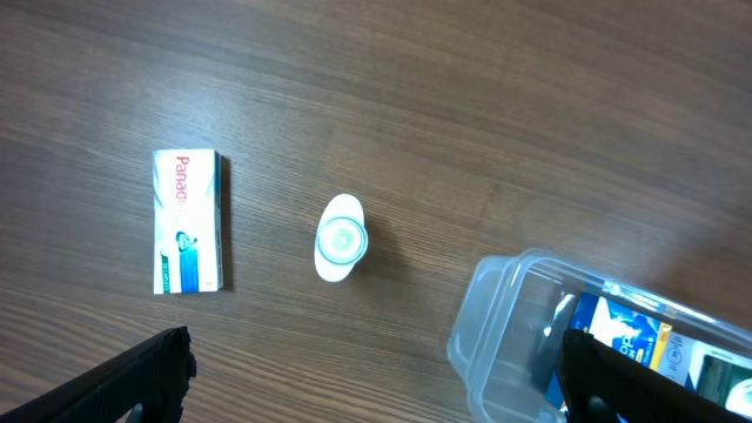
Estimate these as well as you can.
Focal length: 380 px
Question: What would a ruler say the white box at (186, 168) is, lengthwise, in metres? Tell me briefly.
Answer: End to end, the white box at (186, 168) spans about 0.118 m.

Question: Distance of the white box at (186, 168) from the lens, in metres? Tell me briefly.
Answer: The white box at (186, 168) is at a depth of 0.316 m.

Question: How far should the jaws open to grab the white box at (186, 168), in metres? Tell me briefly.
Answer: The width of the white box at (186, 168) is 0.050 m.

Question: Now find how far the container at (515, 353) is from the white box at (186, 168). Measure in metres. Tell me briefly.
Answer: The Euclidean distance from the white box at (186, 168) to the container at (515, 353) measures 0.344 m.

